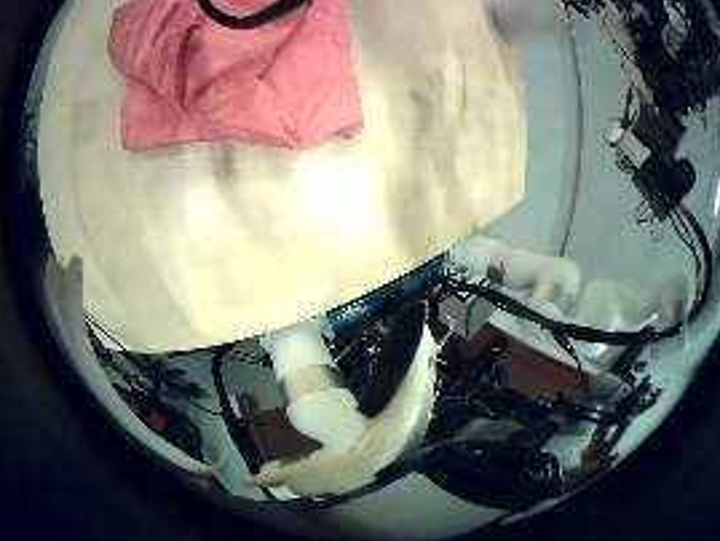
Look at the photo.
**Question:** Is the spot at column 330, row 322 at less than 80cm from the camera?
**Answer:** Yes

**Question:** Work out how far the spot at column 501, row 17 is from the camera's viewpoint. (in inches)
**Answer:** Roughly 5.5in

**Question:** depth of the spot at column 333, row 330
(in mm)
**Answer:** Roughly 459mm

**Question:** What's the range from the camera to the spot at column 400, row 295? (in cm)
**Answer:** Roughly 50.8cm

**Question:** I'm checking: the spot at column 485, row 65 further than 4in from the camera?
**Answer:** Yes

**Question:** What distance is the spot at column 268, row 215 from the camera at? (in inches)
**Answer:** Roughly 9.4in

